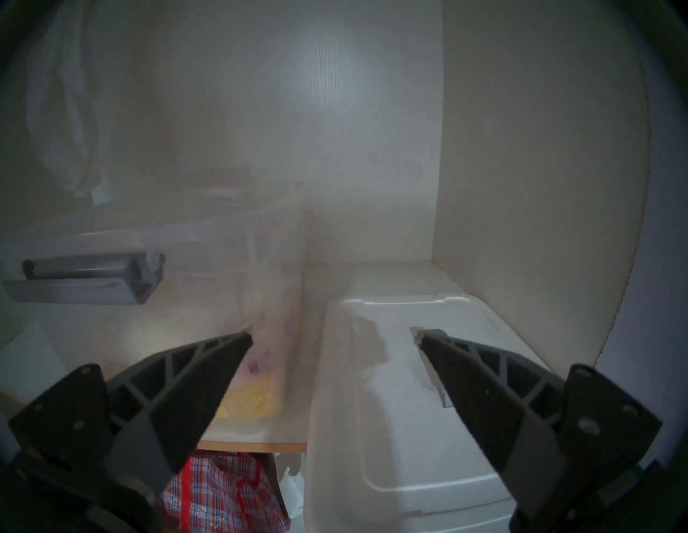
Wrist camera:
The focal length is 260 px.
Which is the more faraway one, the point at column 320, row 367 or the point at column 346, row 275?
the point at column 346, row 275
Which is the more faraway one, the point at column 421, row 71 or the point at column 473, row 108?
the point at column 421, row 71
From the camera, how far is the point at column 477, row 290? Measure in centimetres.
50.8 centimetres
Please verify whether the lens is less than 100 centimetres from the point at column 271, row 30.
yep
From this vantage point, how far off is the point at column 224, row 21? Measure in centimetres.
50.6 centimetres
